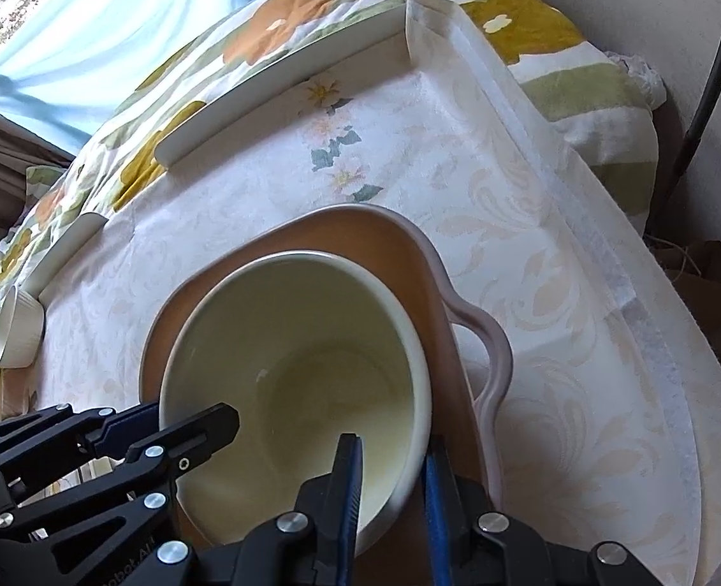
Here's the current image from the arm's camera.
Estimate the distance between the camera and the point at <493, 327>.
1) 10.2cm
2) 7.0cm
1
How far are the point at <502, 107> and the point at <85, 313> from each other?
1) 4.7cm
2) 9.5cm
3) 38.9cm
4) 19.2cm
3
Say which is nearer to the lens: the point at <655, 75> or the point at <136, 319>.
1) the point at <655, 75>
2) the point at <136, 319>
2
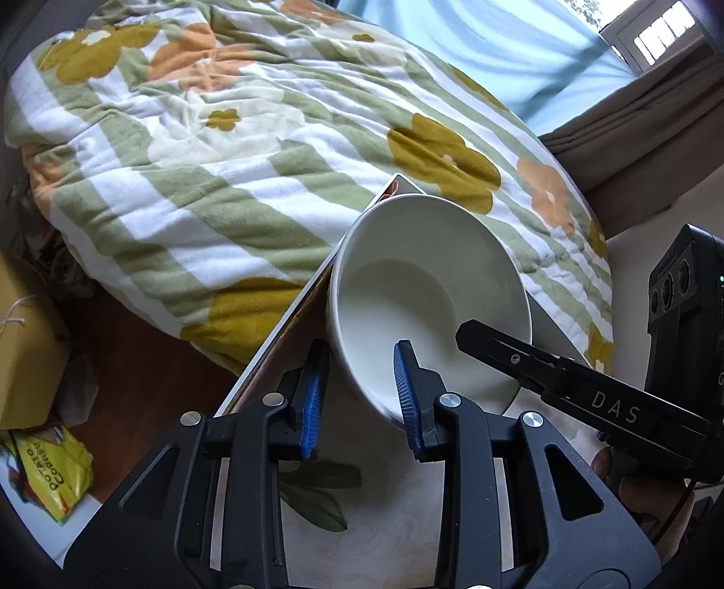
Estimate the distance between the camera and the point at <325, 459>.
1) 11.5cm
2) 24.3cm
1
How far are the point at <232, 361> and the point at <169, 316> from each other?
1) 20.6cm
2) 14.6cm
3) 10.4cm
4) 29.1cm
3
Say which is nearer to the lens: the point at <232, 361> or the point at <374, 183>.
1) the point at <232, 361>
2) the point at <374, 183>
1
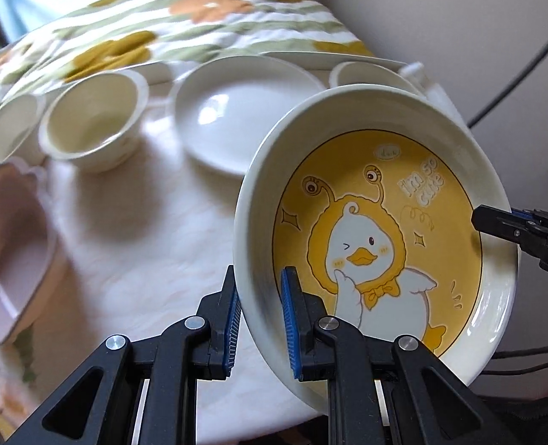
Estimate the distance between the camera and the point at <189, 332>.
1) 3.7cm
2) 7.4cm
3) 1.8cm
2
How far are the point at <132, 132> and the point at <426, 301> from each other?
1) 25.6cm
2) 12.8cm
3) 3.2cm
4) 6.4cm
1
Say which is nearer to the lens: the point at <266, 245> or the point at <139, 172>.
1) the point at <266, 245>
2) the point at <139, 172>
1
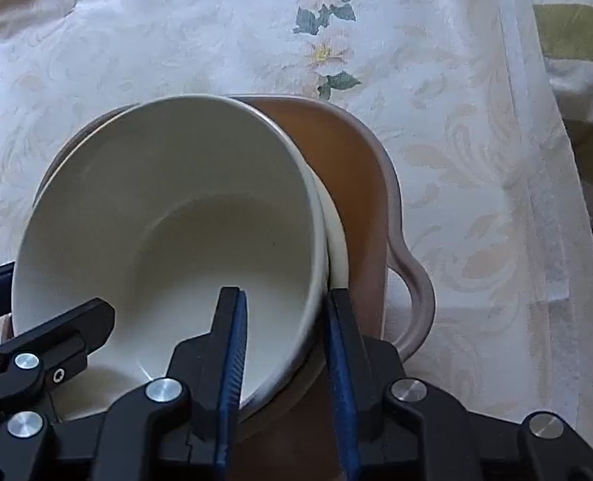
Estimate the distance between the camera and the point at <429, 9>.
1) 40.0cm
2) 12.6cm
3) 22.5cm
3
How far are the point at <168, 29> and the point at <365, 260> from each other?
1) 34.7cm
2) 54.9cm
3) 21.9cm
3
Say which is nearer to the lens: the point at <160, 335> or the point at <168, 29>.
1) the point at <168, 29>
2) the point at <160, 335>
2
